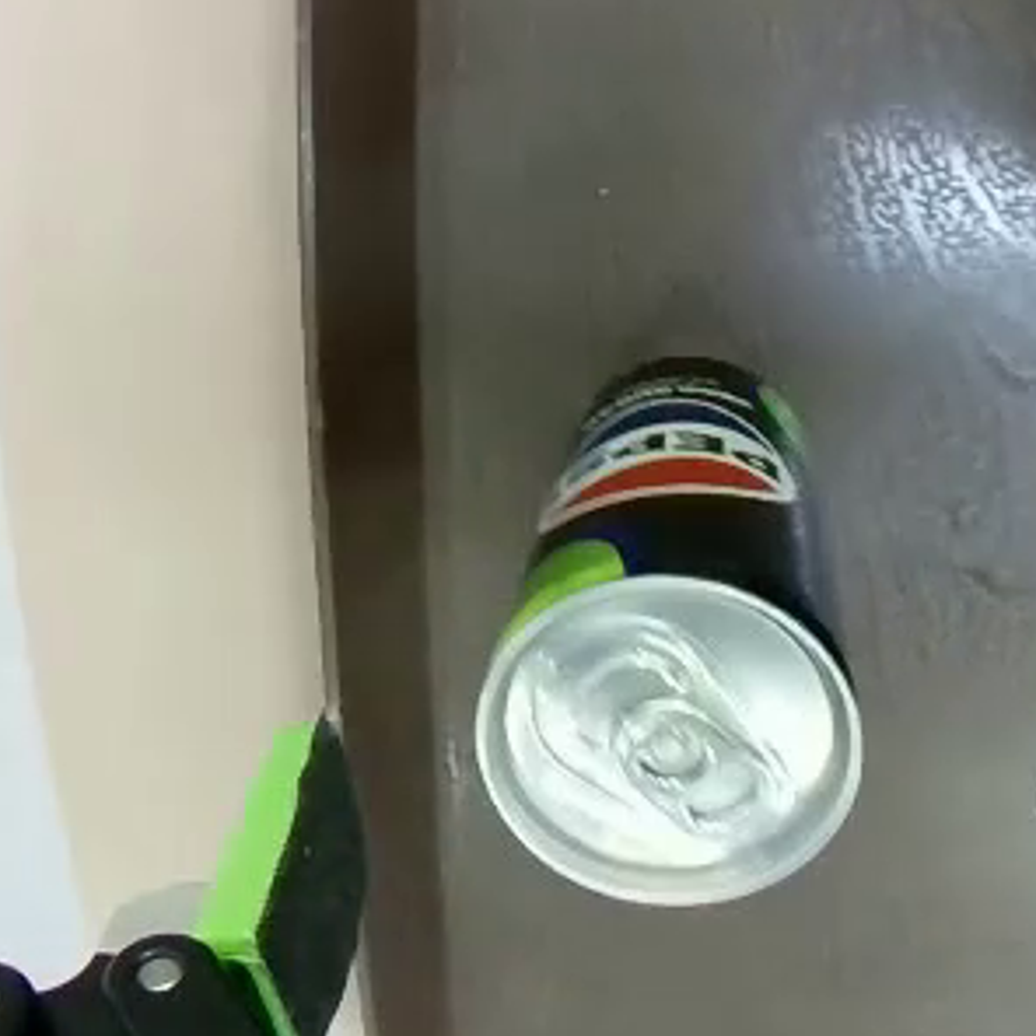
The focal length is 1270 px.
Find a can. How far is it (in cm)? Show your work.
Location: (663, 715)
Edge pixels: (488, 672), (824, 603)
Size in the image = √((824 - 488)² + (672 - 603)²) = 343 px
Actual size ≈ 4.7 cm
Distance = focal length · actual size / size in the image = 1270 · 4.7 / 343 = 17.4 cm
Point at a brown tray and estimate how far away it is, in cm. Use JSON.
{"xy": [743, 12], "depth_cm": 25.7}
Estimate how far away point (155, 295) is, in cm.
27.9
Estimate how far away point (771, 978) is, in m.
0.316
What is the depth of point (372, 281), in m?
0.262
